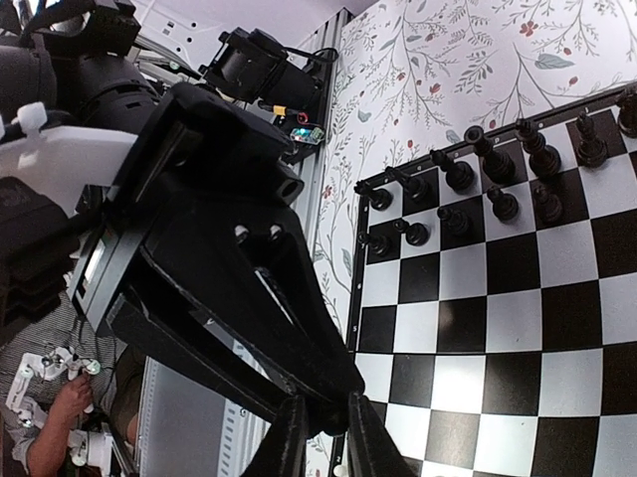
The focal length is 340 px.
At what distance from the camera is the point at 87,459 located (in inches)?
26.44

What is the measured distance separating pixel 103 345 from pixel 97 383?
0.435 ft

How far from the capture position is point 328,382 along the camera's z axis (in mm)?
93

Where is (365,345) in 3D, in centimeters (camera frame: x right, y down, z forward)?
(3.1, 7.5, 22.4)

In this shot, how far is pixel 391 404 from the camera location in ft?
0.62

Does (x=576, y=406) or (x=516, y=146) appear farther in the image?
(x=516, y=146)

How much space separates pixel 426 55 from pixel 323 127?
0.15m

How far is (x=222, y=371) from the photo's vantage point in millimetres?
94

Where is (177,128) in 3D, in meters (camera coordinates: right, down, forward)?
(-0.041, -0.031, 0.089)

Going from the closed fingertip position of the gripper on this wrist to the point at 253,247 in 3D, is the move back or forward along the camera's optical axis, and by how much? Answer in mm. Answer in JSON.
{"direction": "forward", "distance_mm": 29}

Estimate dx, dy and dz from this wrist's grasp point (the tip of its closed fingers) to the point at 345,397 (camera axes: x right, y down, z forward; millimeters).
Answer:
(6, -4, 0)

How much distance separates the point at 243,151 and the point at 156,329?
0.06m

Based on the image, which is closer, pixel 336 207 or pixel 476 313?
pixel 476 313

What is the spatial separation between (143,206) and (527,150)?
17.2 centimetres

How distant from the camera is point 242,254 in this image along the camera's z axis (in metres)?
0.10

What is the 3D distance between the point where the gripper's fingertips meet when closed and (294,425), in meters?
0.02

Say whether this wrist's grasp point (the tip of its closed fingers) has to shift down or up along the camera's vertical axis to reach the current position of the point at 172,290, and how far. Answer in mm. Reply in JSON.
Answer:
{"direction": "up", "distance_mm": 35}

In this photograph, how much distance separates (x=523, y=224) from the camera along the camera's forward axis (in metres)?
0.17

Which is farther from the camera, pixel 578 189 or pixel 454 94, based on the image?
pixel 454 94

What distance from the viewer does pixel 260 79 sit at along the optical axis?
373 mm

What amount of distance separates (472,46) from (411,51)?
8.2 centimetres

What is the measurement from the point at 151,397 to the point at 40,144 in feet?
2.25

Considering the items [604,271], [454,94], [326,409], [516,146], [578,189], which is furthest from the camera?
[454,94]

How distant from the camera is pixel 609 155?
132 mm

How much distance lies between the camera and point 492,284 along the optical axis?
0.556ft

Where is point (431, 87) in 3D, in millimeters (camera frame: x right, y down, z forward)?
(103, -136, 280)

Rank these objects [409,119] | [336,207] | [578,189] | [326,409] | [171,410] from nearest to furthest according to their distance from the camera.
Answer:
[326,409] < [578,189] < [409,119] < [336,207] < [171,410]
